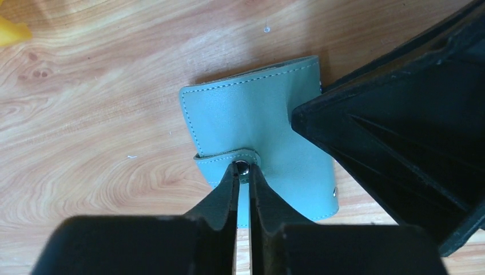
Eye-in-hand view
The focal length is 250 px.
Need the left-right offset of the card holder located at x=251, y=120 wrt the fingertips. Give it in centimeters. 0.4 cm right
What distance along the pointing axis separates the jaws from the card holder located at x=251, y=120? Give it in centimeters. 1.2 cm
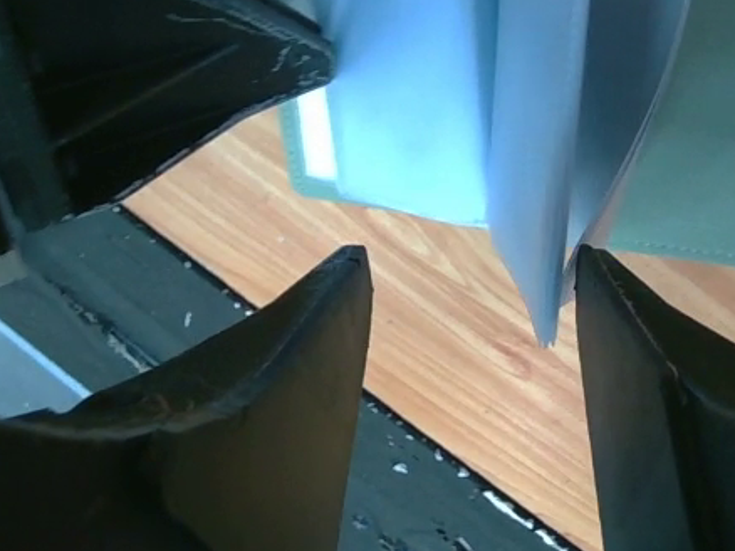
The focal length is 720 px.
Need the left-right offset of the pale strip located at x=312, y=138 wrt the fingertips. Give it in centimeters. 4.9 cm left
What distance along the pointing axis separates the jaws from the pale strip located at x=312, y=138? Give it in centimeters. 7.1 cm
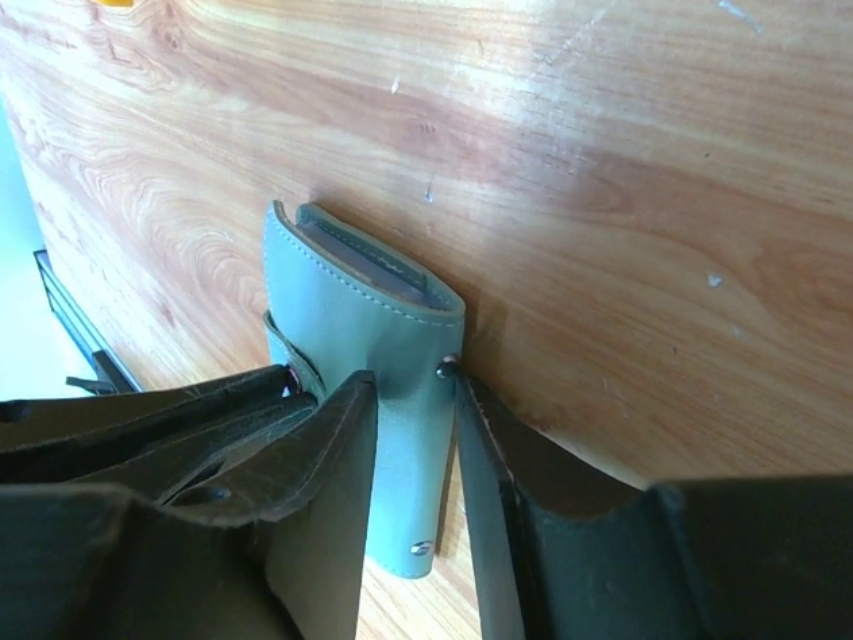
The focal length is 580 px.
Need the left-right offset of the card holder located at x=371, y=303 wrt the fingertips. Give it in centimeters. 1.2 cm left
What distance along the pointing axis separates the jaws from the card holder located at x=371, y=303? Give it in centimeters. 1.0 cm
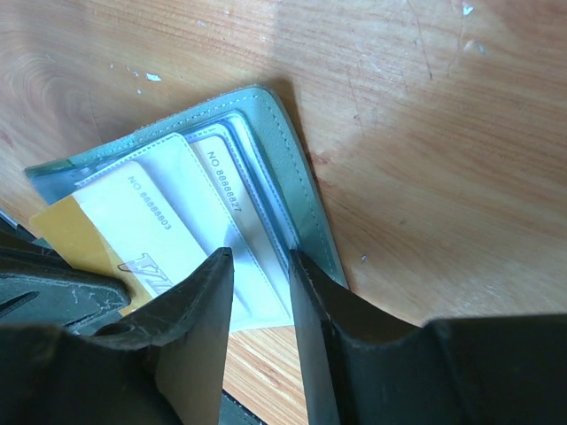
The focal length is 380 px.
Need the left-right offset of the yellow card located at x=64, y=232 wrt the fingertips. Give it in centimeters. 8.2 cm left
What distance along the pointing axis separates the jaws from the yellow card located at x=64, y=232? Give it in centimeters. 0.9 cm
